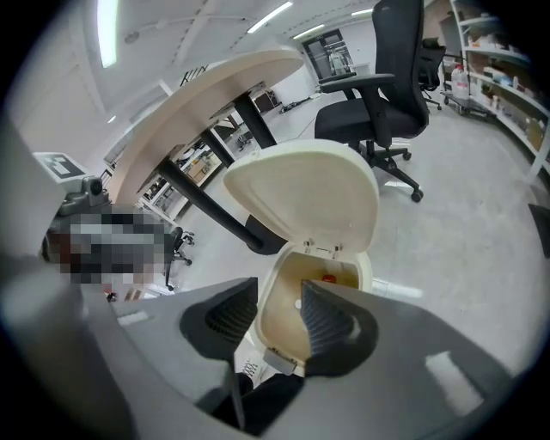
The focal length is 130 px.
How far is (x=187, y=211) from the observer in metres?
2.057

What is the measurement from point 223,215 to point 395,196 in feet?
3.046

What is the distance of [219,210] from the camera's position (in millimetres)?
569

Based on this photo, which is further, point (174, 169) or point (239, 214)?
point (239, 214)

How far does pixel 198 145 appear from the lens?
87.14 inches

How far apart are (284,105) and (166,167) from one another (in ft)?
18.119

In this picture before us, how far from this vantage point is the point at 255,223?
3.259ft

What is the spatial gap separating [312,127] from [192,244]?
2.313 meters

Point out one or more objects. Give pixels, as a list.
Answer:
- black office chair [378, 94]

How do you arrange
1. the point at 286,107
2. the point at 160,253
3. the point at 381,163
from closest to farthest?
the point at 381,163, the point at 160,253, the point at 286,107

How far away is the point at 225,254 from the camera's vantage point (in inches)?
39.30

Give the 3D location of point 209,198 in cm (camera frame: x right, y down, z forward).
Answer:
(-31.0, -8.1, 52.7)

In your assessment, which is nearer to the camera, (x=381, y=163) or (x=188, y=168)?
(x=381, y=163)

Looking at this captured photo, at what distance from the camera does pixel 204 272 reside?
3.227ft

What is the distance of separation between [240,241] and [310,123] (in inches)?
84.83

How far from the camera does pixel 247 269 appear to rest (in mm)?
831

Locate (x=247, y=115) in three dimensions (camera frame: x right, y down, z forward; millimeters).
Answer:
(-119, -381, 406)

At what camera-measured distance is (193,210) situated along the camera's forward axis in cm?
191.4
